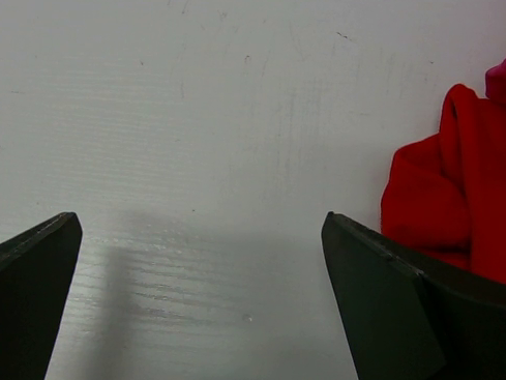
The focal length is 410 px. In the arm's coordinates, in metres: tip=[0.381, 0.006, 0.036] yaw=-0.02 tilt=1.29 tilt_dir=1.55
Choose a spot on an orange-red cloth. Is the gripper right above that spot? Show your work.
Orange-red cloth: at (456, 198)
Going straight down, the gripper lands at: (199, 244)
Error right in the picture ≈ 0.102 m
Error up in the picture ≈ 0.011 m
Picture right, in the arm's axes = (cos(yaw), sin(yaw)) = (cos(-0.02), sin(-0.02)) = (1.000, -0.020)
Picture up, in the arm's axes = (-sin(yaw), cos(yaw)) = (0.020, 1.000)
Move = error right × picture right + error up × picture up = 0.102 × (1.000, -0.020) + 0.011 × (0.020, 1.000) = (0.102, 0.009) m
Target = tip + move = (0.381, 0.006) + (0.102, 0.009) = (0.483, 0.015) m
Distance to move = √(0.102² + 0.009²) = 0.102 m
Lined up (within 0.02 m)? 0.102 ≥ 0.02, so no
